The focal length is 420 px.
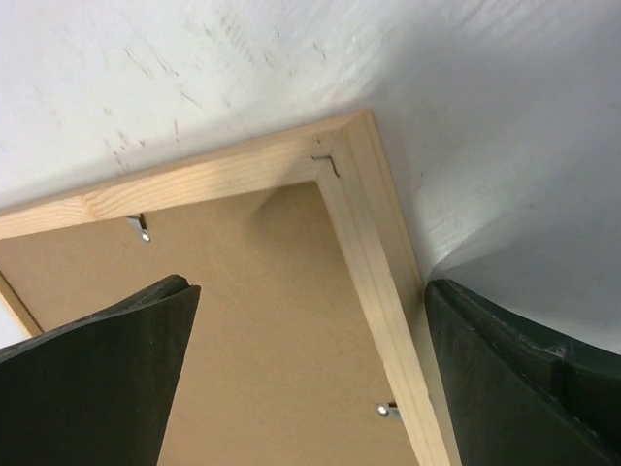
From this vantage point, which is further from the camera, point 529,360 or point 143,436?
point 143,436

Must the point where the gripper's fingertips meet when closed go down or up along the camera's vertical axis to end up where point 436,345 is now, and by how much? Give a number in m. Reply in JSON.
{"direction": "down", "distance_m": 0.019}

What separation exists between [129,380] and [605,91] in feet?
0.439

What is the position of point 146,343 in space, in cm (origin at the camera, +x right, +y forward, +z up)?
(-4.2, 10.8, -2.8)

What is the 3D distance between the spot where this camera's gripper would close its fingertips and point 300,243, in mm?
19

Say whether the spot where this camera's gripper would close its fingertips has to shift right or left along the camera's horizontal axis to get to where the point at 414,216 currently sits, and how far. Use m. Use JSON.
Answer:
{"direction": "right", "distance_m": 0.036}

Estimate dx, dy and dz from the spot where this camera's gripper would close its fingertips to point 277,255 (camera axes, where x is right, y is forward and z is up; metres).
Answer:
(-0.012, 0.021, 0.009)

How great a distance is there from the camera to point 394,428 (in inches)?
7.40

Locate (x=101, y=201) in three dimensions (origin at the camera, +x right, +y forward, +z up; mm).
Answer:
(-97, 197, 15)

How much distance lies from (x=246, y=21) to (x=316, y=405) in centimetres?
17.3

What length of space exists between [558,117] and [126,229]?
0.190 m

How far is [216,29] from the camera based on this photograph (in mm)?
144

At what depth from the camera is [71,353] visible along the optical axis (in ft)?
0.267

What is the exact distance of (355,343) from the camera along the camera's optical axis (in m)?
0.173

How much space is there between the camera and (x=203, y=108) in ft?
0.535

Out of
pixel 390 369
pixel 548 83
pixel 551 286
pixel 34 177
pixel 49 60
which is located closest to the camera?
pixel 548 83

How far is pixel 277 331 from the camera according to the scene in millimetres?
195

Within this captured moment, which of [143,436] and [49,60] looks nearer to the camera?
[143,436]

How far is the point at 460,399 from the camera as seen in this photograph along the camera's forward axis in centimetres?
11.5

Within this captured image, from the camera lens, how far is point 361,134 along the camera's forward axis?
0.125m

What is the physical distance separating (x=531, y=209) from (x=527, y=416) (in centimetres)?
6.5

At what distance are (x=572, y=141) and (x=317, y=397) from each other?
6.18 inches

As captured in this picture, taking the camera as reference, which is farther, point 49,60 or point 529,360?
point 49,60

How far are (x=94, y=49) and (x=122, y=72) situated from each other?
17 millimetres

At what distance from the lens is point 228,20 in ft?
0.459

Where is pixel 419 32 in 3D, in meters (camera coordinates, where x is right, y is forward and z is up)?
(0.030, 0.114, 0.055)

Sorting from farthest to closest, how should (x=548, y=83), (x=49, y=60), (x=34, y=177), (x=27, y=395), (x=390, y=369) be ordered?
1. (x=34, y=177)
2. (x=49, y=60)
3. (x=390, y=369)
4. (x=548, y=83)
5. (x=27, y=395)
